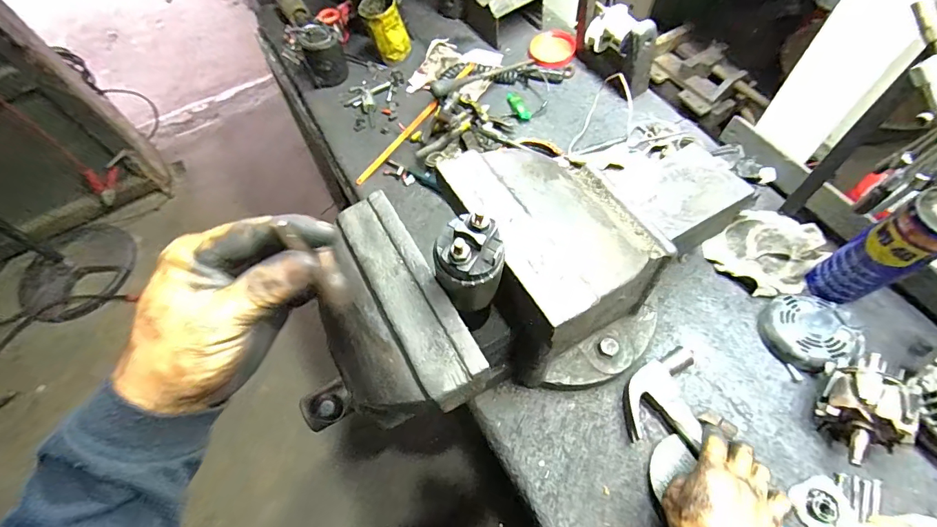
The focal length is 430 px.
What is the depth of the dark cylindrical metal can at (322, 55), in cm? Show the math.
Opposite edges: (311, 23), (335, 86)
Physical size ≈ 13.9 cm
Apparent size = √((335 - 311)² + (86 - 23)²) = 67 px
Distance = focal length · physical size / apparent size = 430 · 13.9 / 67 = 89.2 cm
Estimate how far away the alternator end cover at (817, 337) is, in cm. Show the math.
Opposite edges: (758, 331), (862, 332)
Physical size ≈ 13.7 cm
Apparent size = √((862 - 758)² + (332 - 331)²) = 104 px
Distance = focal length · physical size / apparent size = 430 · 13.7 / 104 = 56.6 cm
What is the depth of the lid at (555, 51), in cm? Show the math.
Opposite edges: (528, 49), (575, 49)
Physical size ≈ 9.7 cm
Apparent size = 575 - 528 = 47 px
Distance = focal length · physical size / apparent size = 430 · 9.7 / 47 = 88.7 cm
